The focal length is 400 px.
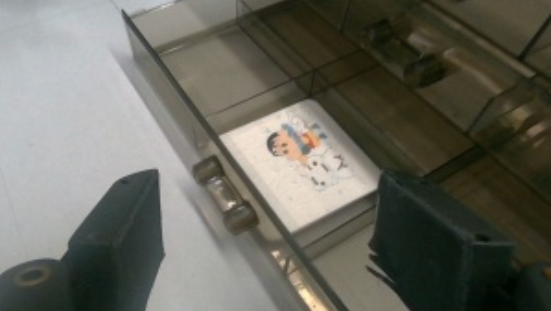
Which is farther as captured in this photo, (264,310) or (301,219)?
(301,219)

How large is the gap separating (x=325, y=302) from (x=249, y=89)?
11.6cm

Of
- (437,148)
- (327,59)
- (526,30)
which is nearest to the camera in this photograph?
(526,30)

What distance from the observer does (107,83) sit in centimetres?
20.8

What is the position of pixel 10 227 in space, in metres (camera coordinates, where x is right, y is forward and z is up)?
(-0.109, 0.152, -0.029)

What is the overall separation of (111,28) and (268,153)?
132 mm

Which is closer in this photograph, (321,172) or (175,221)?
(175,221)

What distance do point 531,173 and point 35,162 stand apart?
195mm

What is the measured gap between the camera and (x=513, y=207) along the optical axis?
0.503ft

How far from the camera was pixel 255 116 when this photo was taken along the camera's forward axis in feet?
0.663

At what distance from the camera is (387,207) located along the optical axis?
0.309 feet

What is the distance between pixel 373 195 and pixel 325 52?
0.073 meters

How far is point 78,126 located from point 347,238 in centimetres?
13.7

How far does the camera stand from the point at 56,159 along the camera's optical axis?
0.175 meters

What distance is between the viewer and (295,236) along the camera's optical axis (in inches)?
6.41

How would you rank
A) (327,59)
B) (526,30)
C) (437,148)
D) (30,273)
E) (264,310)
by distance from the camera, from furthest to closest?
(327,59)
(437,148)
(264,310)
(526,30)
(30,273)

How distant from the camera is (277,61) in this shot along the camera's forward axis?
0.750ft

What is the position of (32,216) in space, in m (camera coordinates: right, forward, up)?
(-0.102, 0.157, -0.025)

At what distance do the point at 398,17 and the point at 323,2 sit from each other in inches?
1.73

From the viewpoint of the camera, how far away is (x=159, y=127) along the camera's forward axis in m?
0.192

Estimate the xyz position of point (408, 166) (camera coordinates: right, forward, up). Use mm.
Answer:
(58, 183, -5)

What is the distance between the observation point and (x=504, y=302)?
0.222 ft

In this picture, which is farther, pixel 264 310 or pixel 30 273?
pixel 264 310
